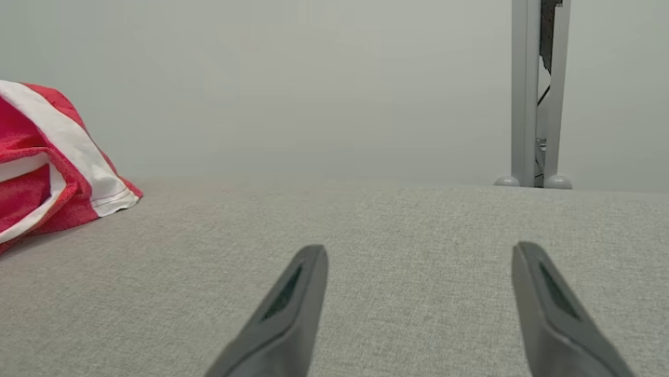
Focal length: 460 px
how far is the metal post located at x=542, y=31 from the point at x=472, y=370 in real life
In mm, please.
480 mm
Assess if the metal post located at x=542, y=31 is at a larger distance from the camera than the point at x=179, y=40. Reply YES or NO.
NO
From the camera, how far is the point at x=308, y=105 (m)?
0.704 m
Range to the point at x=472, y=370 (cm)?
19.5 cm
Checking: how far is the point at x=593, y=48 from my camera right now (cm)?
51.4 cm
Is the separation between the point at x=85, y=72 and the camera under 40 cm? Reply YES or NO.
NO
